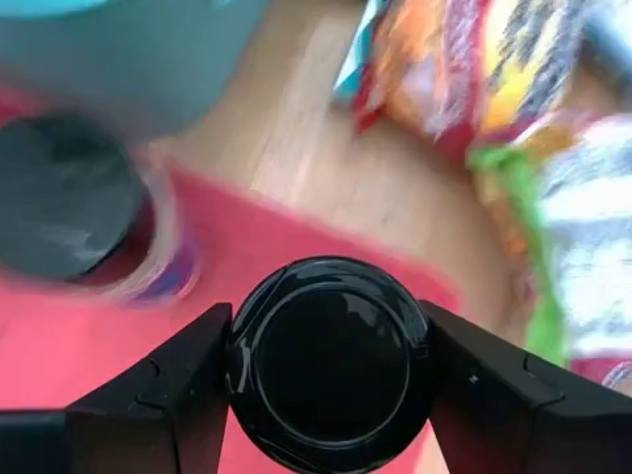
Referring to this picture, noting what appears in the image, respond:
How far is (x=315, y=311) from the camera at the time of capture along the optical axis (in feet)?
0.28

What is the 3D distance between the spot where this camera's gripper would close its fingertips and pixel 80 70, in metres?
0.10

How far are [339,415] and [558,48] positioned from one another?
200 millimetres

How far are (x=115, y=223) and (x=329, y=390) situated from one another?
0.06 meters

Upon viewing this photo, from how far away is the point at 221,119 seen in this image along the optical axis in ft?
0.73

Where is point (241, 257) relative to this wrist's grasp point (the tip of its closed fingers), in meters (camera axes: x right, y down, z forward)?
(-0.038, -0.010, 0.101)

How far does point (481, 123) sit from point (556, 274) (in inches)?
2.91

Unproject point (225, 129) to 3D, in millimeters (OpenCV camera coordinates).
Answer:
(-48, -57, 222)

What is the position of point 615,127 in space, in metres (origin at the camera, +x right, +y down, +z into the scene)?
(0.132, -0.049, 0.200)

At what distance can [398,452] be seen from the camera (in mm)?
86

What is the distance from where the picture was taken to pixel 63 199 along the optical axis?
9.6 cm

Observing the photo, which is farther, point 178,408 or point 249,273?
point 249,273

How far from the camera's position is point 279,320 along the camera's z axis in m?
0.09

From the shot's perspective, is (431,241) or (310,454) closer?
(310,454)

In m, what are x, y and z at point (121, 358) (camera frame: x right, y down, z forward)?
(-0.093, 0.058, 0.196)

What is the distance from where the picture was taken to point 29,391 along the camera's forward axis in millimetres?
187

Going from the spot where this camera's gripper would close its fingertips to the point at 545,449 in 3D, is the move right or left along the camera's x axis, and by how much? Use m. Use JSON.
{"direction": "right", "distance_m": 0.030}

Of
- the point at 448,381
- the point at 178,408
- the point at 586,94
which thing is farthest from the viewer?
the point at 586,94

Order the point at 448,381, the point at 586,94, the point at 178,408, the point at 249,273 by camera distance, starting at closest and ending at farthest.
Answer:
1. the point at 178,408
2. the point at 448,381
3. the point at 249,273
4. the point at 586,94

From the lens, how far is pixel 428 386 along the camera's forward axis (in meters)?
0.09

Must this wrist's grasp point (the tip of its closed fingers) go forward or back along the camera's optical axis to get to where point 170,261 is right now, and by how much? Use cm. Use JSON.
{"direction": "forward", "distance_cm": 3.6}

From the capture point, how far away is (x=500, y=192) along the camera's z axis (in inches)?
7.52

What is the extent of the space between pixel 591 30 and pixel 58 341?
0.31 metres

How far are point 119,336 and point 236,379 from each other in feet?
0.46

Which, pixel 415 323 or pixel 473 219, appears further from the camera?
pixel 473 219

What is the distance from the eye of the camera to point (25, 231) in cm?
9.3

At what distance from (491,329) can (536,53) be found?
131 millimetres
